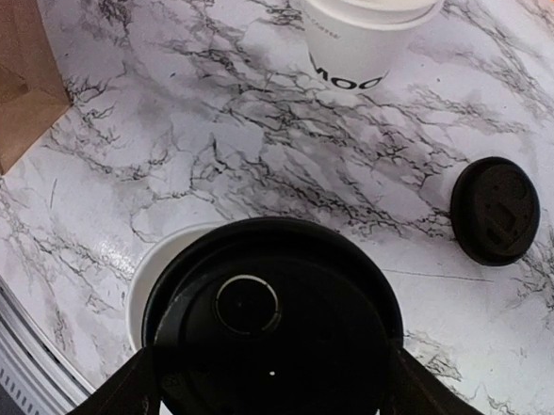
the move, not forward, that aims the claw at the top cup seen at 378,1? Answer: right 49 millimeters, then up 115 millimeters
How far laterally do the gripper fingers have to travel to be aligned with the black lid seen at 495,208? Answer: right 173 millimeters
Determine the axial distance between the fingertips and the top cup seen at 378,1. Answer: 85 millimeters
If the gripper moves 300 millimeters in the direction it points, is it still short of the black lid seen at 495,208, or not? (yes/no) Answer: no
